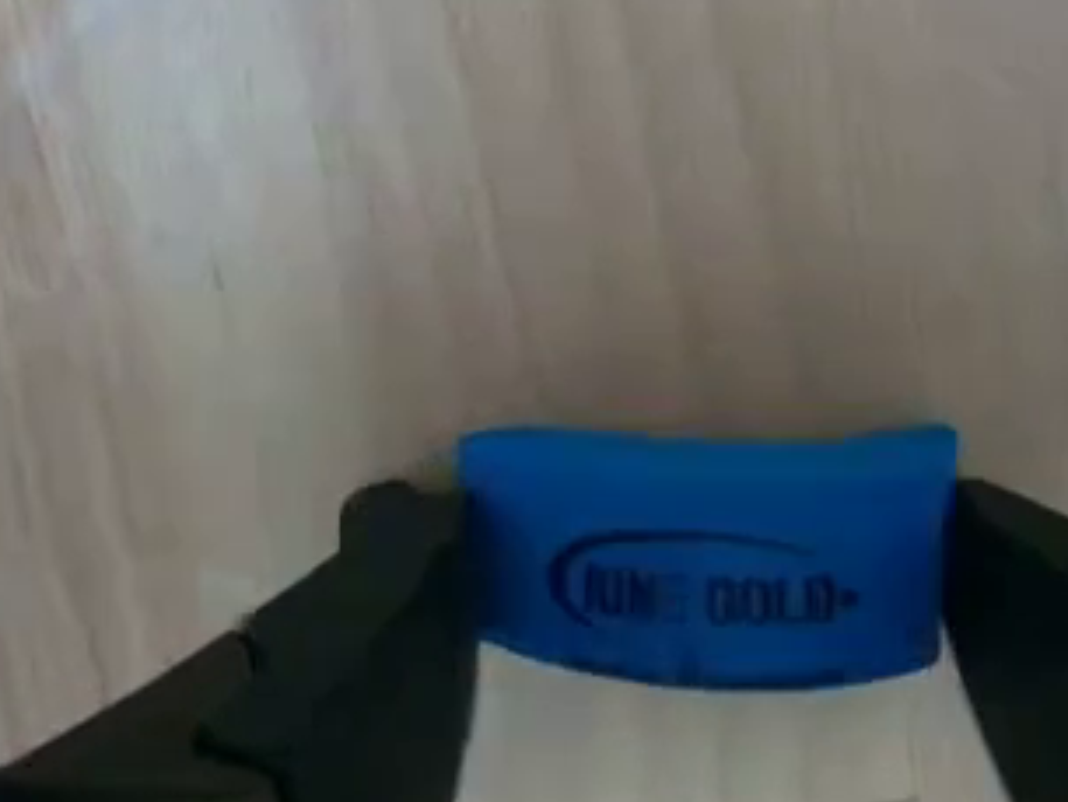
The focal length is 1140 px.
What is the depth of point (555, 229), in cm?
9.5
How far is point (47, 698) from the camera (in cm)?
10.2
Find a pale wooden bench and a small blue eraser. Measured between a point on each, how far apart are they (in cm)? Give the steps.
Pale wooden bench: pixel (519, 61), depth ~ 9.2 cm
Small blue eraser: pixel (702, 555), depth ~ 9.1 cm
Gap across the image ~ 4.2 cm
Depth gap = 9.2 - 9.1 = 0.1 cm
Distance = sqrt(gap across the image**2 + depth gap**2) = sqrt(4.2**2 + 0.1**2) = 4.2 cm
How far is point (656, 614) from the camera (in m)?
0.091
